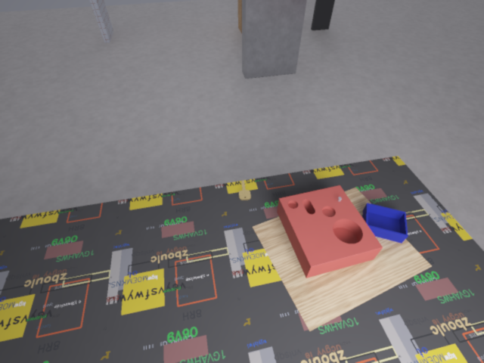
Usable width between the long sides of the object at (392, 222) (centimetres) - 5 cm
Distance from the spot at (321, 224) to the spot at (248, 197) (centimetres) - 17 cm
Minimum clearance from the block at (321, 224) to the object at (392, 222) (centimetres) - 1 cm
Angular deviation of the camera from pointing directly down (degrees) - 42 deg
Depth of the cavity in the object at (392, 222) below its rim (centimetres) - 2 cm
